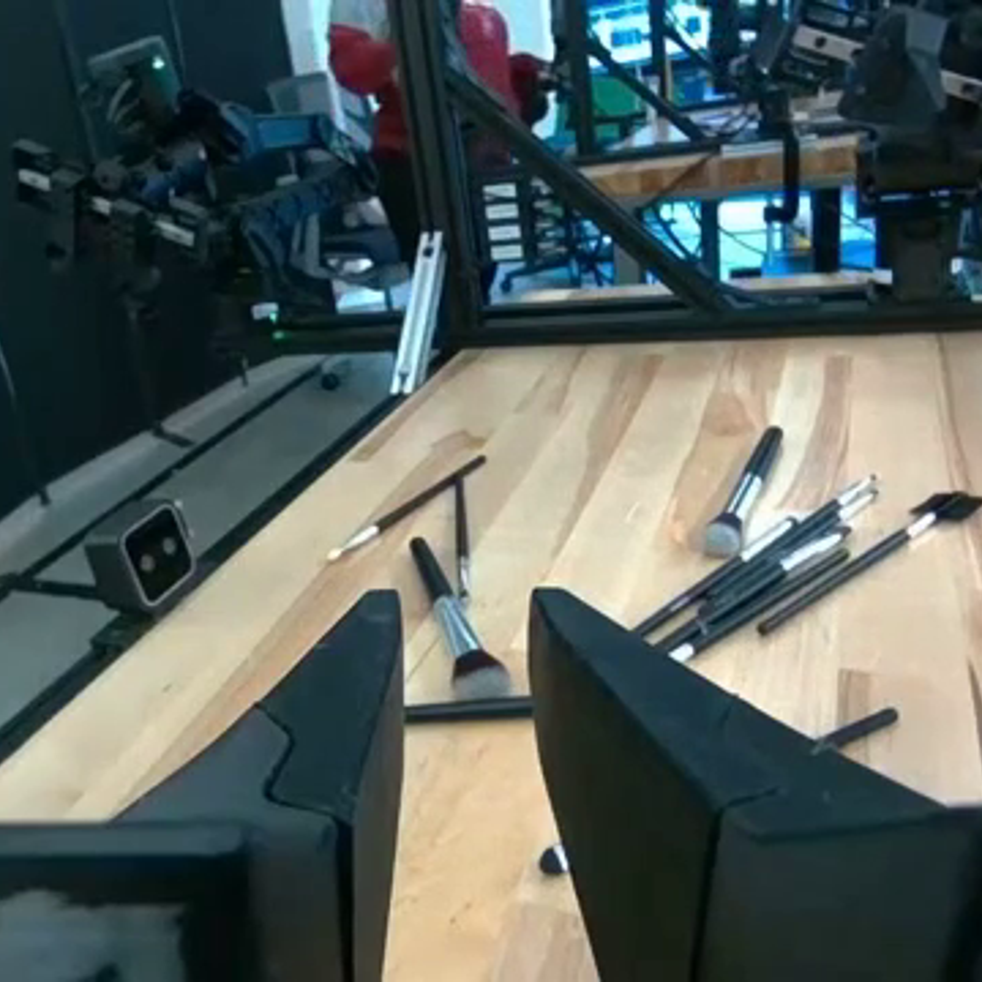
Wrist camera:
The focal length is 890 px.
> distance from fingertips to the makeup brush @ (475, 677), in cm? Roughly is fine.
26 cm
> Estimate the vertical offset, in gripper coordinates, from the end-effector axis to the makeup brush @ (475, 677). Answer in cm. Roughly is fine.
14 cm down
